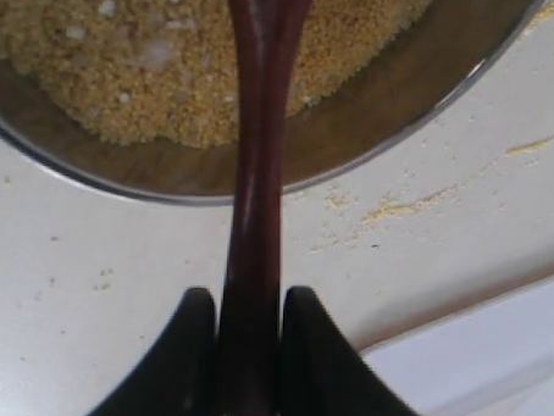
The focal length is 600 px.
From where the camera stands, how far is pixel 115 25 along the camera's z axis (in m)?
0.12

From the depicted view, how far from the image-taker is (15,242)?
0.21 metres

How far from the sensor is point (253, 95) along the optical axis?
109 millimetres

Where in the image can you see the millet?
(107,15)

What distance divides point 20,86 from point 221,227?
0.481 ft

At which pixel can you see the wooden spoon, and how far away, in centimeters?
(256, 149), 10.9 centimeters

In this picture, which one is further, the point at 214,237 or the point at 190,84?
the point at 214,237

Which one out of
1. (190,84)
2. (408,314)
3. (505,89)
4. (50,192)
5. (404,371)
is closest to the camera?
(190,84)

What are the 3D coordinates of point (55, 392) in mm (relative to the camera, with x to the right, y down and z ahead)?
(-106, 88, 290)

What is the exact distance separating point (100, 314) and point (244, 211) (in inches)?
6.98

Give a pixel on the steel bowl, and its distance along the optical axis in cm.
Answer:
[400, 100], 15.9 cm

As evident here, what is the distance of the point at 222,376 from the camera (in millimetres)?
105

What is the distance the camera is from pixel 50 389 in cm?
28.8

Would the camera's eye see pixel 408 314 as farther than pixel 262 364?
Yes

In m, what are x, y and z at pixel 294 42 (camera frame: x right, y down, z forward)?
(0.003, -0.031, 0.109)

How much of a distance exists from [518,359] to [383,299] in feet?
0.79

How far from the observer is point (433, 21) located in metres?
0.16

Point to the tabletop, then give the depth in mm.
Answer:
(46, 295), 241 mm

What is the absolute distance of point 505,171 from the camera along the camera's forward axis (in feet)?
1.06

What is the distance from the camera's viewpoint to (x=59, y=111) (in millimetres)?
127

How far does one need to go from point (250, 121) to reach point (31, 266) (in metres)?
0.15

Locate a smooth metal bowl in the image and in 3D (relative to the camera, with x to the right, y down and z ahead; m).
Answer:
(425, 88), at (0.039, -0.031, 0.157)
